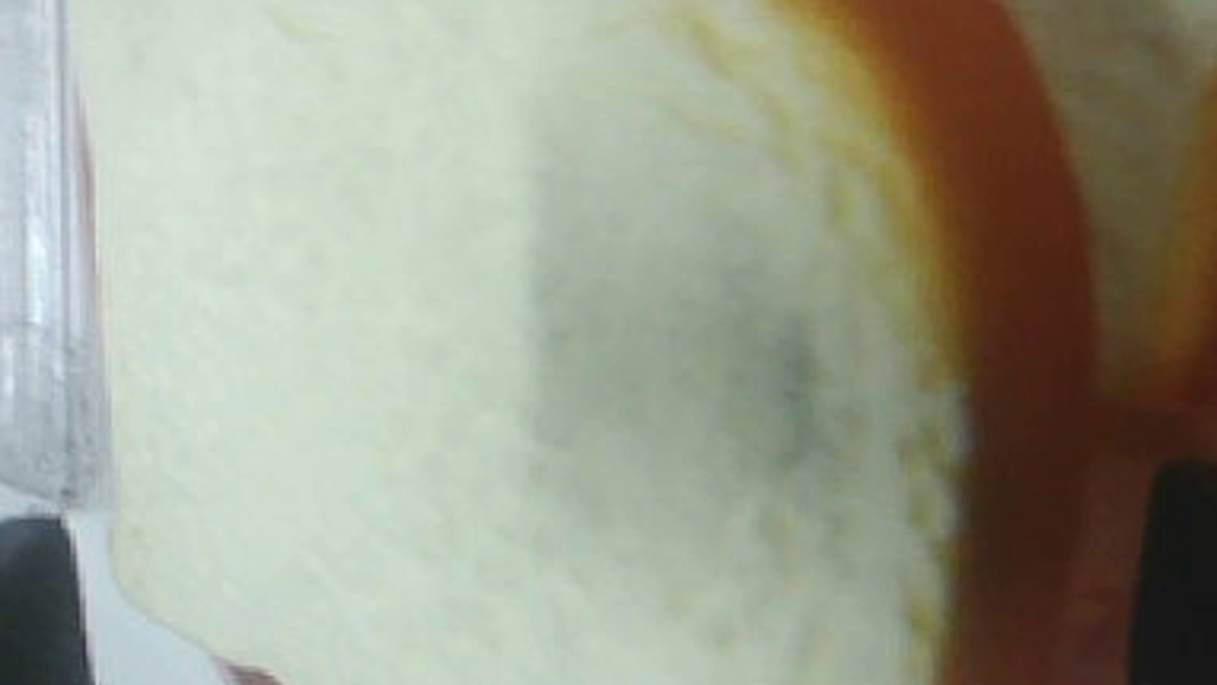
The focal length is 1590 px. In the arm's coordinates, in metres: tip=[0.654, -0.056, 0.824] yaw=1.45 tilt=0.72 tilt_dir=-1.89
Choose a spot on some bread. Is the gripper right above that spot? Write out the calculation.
Bread: at (597, 256)
Going straight down, the gripper lands at: (776, 492)
Offset right in the picture: about -0.020 m
Offset up in the picture: about 0.018 m
Picture right, in the arm's axes = (cos(yaw), sin(yaw)) = (cos(1.45), sin(1.45)) = (0.121, 0.993)
Picture up, in the arm's axes = (-sin(yaw), cos(yaw)) = (-0.993, 0.121)
Move = offset right * picture right + offset up * picture up = -0.020 * (0.121, 0.993) + 0.018 * (-0.993, 0.121) = (-0.020, -0.018) m
Target = tip + move = (0.654, -0.056) + (-0.020, -0.018) = (0.634, -0.074) m
Distance to move = sqrt((-0.020)^2 + (-0.018)^2) = 0.027 m
Lined up (within 0.02 m)? 0.027 >= 0.02, so no
